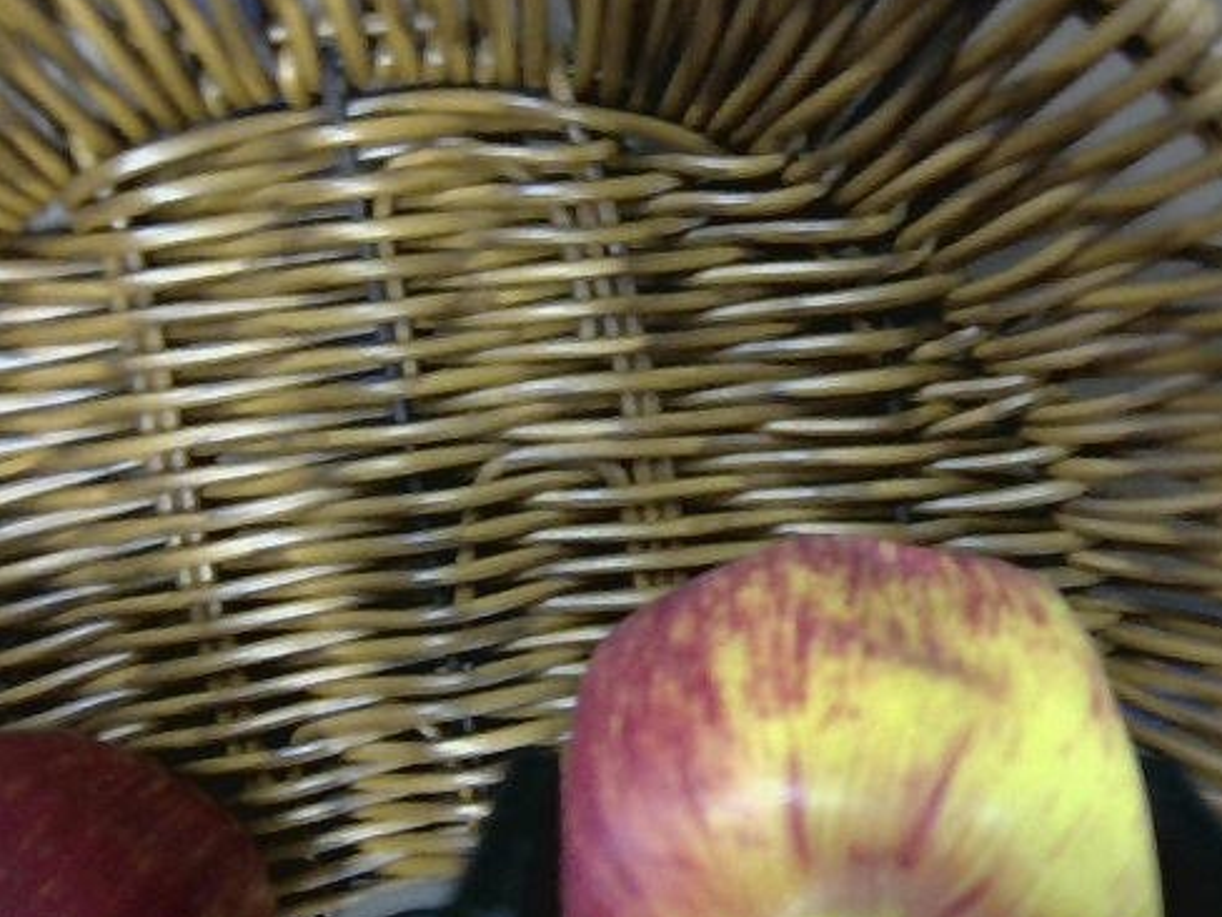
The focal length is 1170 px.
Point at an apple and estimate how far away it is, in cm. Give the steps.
Pixel: (855, 797)
Opposite edges: (564, 782), (1140, 782)
Size in pixels = 1140 − 564 = 576 px
Actual size ≈ 5.6 cm
Depth = focal length × actual size ÷ size in pixels = 1170 × 5.6 ÷ 576 = 11.4 cm
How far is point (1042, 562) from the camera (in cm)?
17.1
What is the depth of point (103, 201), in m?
0.151
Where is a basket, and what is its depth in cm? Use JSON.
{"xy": [459, 234], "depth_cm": 15.6}
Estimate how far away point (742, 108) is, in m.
0.148
